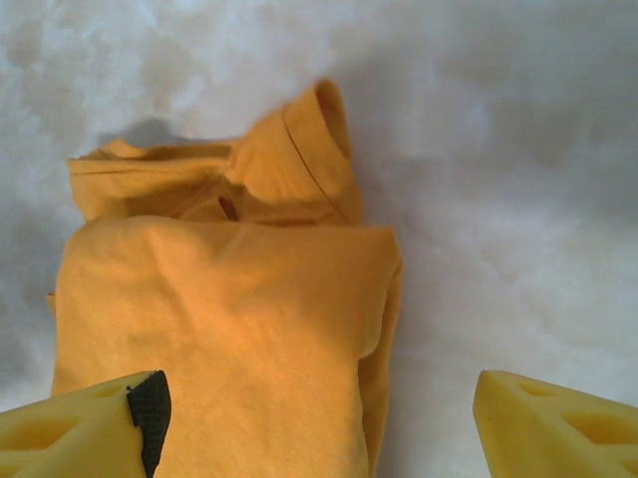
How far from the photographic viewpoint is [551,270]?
156mm

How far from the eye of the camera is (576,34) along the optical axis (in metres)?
0.156

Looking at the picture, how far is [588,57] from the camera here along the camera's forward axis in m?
0.155

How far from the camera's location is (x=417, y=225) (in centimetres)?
17.6

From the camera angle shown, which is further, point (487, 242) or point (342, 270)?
point (487, 242)

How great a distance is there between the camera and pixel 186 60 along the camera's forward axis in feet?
0.736

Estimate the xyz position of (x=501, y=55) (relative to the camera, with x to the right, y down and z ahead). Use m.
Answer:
(0.078, -0.080, 0.166)

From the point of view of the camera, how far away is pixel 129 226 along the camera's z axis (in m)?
0.175

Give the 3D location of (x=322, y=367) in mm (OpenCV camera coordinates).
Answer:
(1, 40, 126)

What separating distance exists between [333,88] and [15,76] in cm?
25.9

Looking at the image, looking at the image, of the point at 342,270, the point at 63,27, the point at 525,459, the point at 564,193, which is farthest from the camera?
the point at 63,27

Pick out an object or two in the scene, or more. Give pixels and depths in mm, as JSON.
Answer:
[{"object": "folded shirt", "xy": [219, 329], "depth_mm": 147}]

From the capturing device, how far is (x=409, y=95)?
0.587ft

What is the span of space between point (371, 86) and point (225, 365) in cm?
14.0

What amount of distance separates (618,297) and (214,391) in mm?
159

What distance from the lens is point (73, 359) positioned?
0.185 metres

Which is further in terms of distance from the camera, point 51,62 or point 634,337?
point 51,62

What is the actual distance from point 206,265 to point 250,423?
0.198ft
